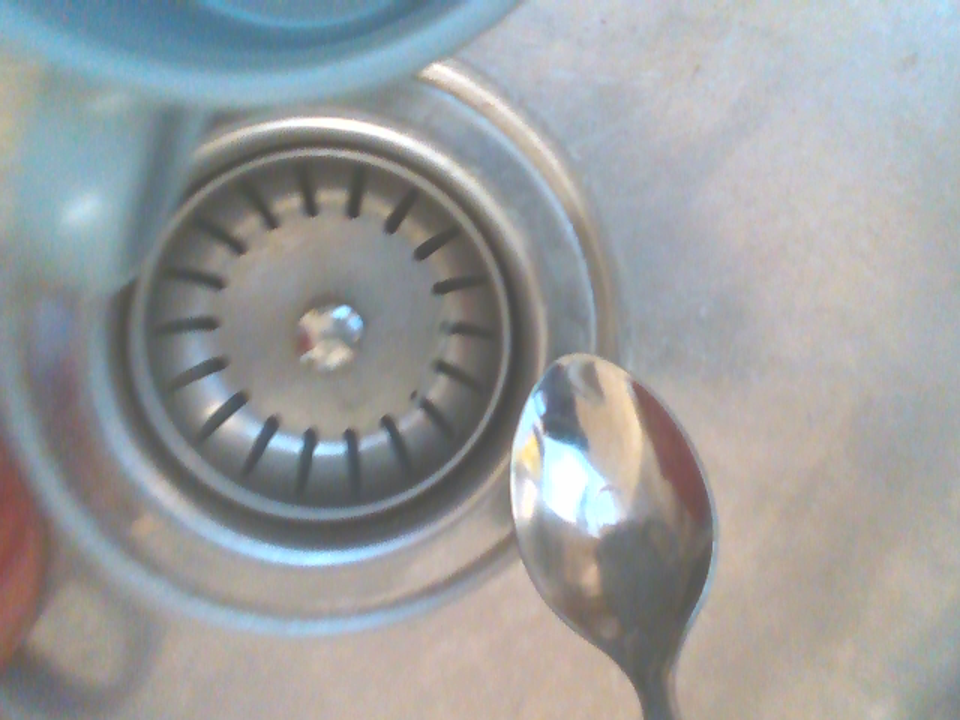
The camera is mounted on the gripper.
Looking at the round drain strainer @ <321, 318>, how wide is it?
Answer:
0.076 metres
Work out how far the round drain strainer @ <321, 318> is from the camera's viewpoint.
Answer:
0.197 metres
